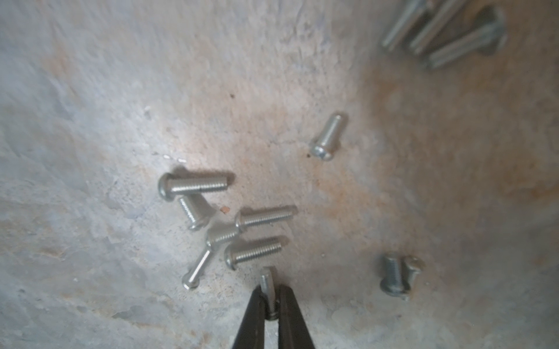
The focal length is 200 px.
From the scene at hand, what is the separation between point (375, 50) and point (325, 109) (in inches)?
0.83

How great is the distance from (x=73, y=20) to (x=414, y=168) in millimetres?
123

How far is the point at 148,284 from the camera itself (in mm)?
97

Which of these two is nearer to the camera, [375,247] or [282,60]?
[282,60]

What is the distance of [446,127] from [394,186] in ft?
0.081

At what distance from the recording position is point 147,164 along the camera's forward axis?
0.249ft

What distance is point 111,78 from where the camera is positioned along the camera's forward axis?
66 millimetres

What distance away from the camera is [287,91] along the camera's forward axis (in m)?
0.066

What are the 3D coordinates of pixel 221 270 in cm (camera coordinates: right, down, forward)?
(-2.3, 3.7, 9.2)

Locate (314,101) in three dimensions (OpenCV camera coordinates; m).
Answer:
(0.015, -0.026, 0.067)

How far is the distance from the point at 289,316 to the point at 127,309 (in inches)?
3.48

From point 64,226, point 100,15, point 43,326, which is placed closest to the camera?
point 100,15

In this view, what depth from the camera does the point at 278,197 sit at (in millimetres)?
79

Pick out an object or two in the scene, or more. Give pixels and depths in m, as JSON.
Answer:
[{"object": "held screw", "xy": [265, 282], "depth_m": 0.089}, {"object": "desktop", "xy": [90, 121], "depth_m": 0.071}]

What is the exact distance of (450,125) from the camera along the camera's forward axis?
6.8cm

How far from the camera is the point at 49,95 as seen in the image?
6.8 cm

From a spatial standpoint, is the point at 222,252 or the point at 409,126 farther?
the point at 222,252

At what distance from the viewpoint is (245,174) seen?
0.251ft
